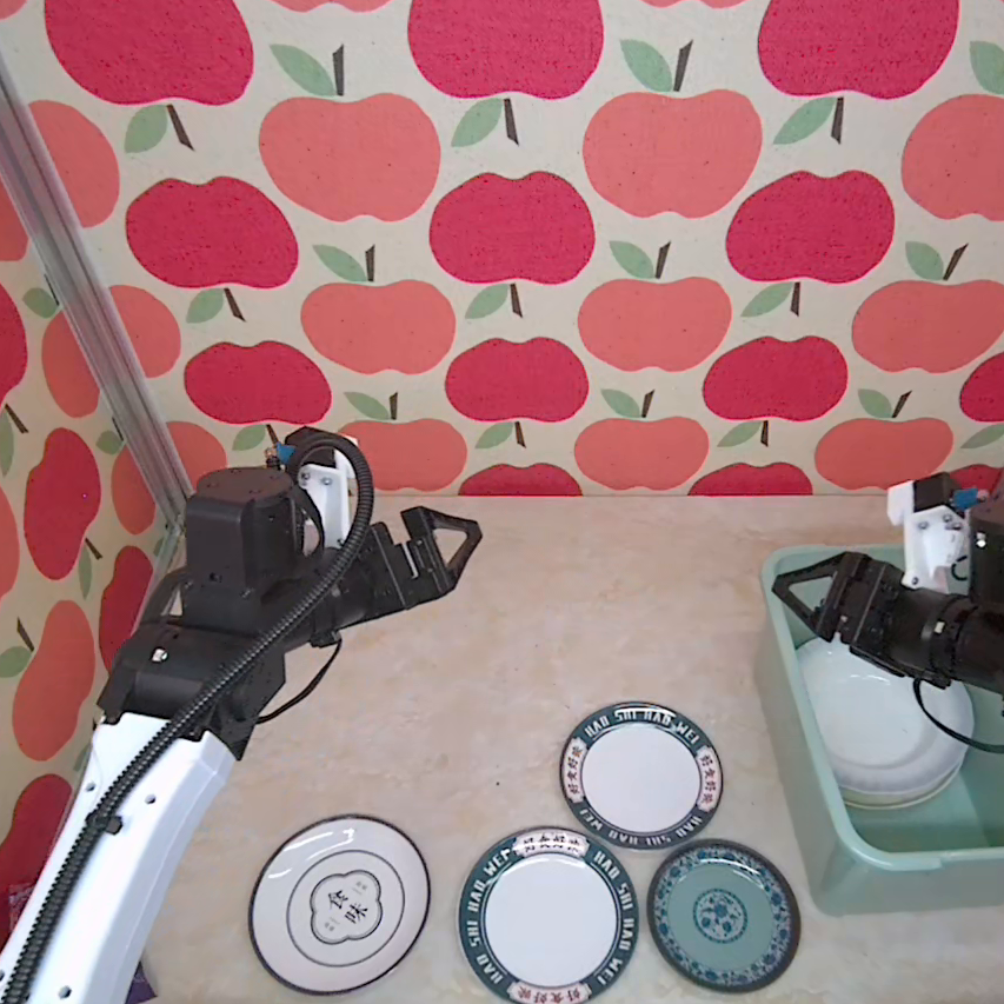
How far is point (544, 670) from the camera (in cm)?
106.5
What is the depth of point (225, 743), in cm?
48.5
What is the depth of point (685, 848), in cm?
90.2
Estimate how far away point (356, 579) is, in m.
0.60
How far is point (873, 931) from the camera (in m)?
0.86
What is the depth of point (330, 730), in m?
1.00
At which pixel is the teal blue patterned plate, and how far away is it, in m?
(724, 913), 0.867 m
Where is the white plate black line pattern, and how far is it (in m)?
(339, 905), 0.868 m
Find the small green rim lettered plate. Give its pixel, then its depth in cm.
(638, 773), 95.8 cm
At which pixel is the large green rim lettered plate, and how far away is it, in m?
(547, 916), 0.860 m
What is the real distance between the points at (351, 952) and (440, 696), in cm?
30.9
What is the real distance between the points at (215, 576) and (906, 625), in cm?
45.9
